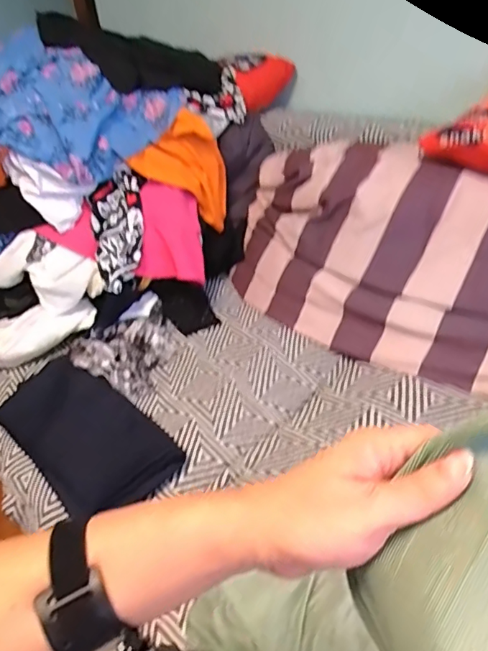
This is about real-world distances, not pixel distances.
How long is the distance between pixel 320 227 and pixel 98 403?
21.33 inches

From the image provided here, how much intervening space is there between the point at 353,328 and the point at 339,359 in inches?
2.64

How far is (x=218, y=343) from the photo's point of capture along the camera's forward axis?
107.1cm

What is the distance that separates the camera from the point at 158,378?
102.1 cm

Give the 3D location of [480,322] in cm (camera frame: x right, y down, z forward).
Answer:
(39.8, -0.4, 87.6)

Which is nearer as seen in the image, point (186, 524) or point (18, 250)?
point (186, 524)

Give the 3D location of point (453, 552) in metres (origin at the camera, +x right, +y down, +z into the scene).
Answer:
(0.102, 0.110, 0.254)

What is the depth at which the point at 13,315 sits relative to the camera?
1181 mm

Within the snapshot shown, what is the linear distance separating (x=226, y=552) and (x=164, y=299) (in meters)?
0.92

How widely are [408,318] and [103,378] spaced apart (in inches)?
22.76

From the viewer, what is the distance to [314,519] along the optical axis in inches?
10.83

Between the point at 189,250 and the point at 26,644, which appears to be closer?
the point at 26,644

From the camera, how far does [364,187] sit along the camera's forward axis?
3.222 ft

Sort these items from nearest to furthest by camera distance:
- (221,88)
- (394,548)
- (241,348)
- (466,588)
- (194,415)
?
(466,588) < (394,548) < (194,415) < (241,348) < (221,88)

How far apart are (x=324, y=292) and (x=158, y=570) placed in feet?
2.62

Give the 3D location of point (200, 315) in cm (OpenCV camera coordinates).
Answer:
(-9.4, -2.3, 113.5)

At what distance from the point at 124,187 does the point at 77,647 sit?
91.9 centimetres

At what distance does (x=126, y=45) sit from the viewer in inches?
44.17

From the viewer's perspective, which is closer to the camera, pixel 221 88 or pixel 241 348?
pixel 241 348

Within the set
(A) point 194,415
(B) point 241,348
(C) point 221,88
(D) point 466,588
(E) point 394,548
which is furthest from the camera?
(C) point 221,88

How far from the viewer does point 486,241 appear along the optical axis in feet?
2.88

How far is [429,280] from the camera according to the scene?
36.15 inches

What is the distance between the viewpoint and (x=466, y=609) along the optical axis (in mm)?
240
